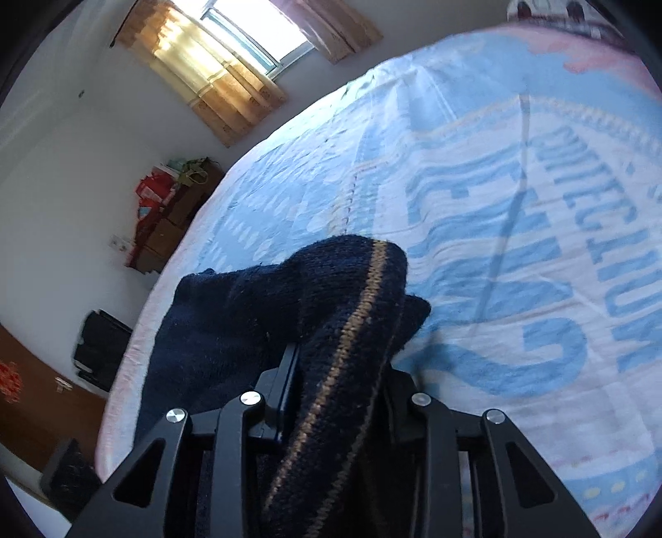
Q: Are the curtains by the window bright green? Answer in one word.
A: Tan
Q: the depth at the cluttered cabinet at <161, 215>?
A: It's about 1.659 meters away.
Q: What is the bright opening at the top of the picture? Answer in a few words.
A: a window
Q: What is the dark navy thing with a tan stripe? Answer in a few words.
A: a folded cloth
